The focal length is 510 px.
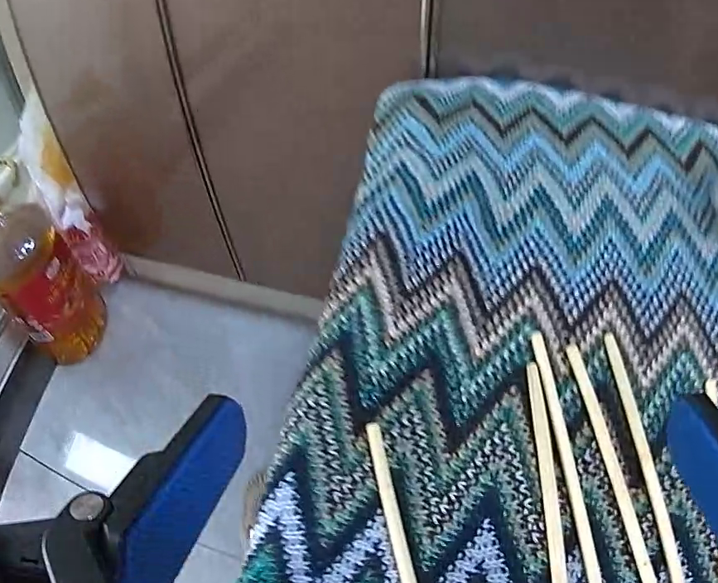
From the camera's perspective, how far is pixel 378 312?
23.9 centimetres

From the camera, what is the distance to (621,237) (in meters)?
0.263

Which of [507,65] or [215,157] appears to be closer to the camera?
[507,65]

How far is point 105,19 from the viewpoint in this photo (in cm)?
42.6

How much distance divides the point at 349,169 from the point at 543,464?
0.378m

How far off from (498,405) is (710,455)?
0.140 meters

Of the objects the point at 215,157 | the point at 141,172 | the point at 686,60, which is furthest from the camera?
the point at 141,172

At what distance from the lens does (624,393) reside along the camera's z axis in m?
0.207

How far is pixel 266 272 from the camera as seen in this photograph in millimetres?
714

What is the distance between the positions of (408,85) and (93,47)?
369 millimetres

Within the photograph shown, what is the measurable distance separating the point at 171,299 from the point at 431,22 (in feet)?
2.189

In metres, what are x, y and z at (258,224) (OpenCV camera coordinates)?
(-0.127, -0.081, 0.628)

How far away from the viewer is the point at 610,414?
8.13 inches

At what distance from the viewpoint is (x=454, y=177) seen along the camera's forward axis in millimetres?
289

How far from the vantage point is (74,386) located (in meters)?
0.764

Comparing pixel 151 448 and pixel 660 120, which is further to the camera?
pixel 151 448

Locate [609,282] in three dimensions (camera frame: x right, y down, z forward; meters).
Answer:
(0.131, -0.003, 0.246)

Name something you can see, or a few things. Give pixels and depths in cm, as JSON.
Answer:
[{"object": "zigzag-patterned cloth", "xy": [508, 221], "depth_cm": 27.5}, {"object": "oil bottle", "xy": [39, 271], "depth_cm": 62.6}]
